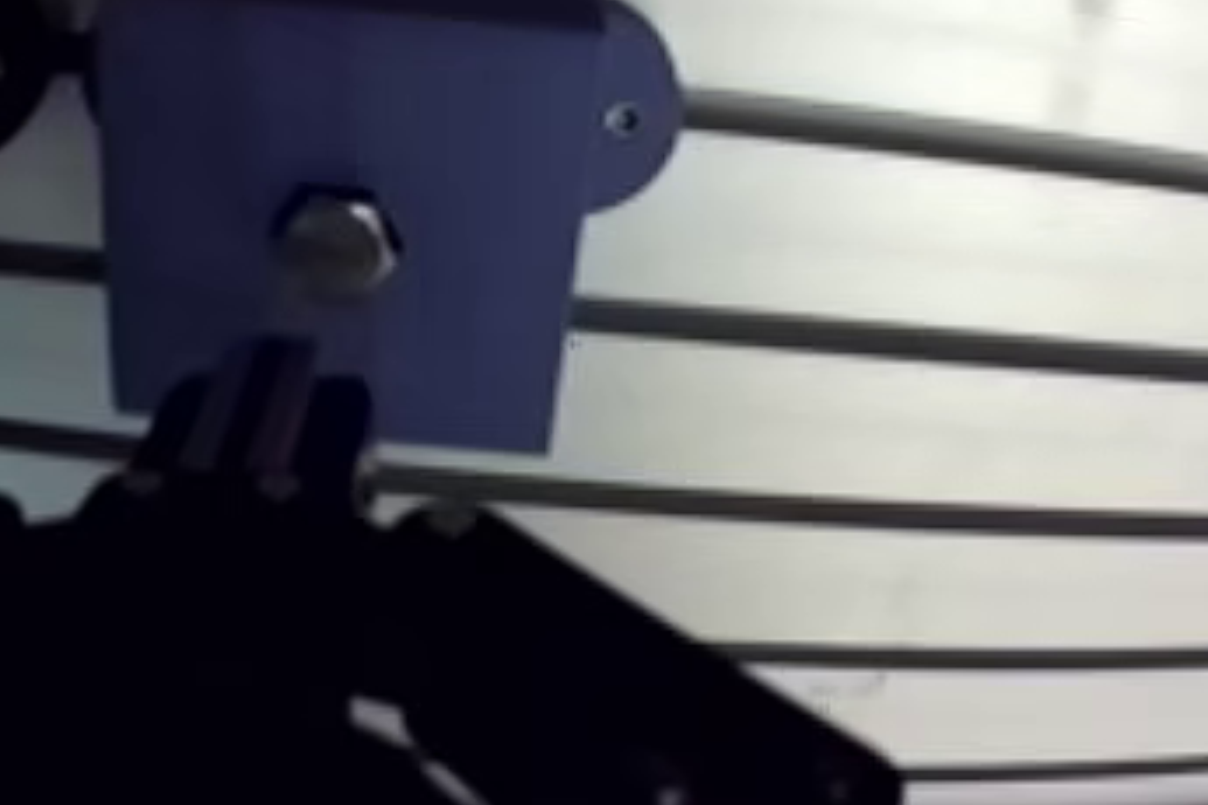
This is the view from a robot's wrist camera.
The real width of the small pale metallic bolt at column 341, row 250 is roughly 18mm.
